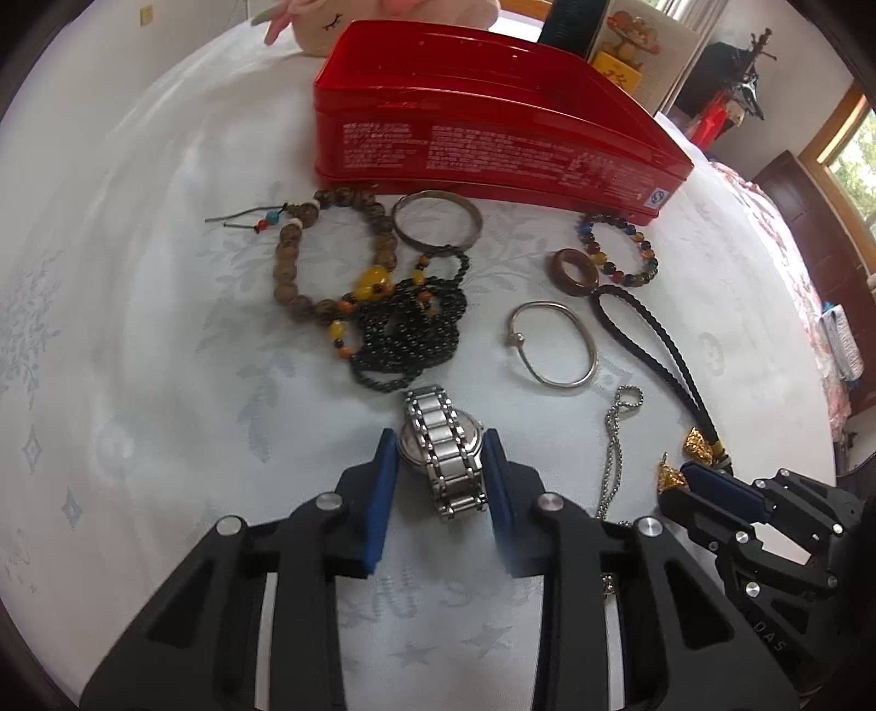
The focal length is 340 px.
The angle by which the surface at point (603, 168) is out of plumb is 1 deg.
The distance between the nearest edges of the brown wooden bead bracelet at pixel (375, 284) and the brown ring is 3.2 inches.
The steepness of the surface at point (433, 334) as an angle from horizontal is 15 deg.
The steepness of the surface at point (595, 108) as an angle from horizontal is 88 deg.
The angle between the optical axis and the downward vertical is 25 deg.
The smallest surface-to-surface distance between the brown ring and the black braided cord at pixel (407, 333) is 2.0 inches.
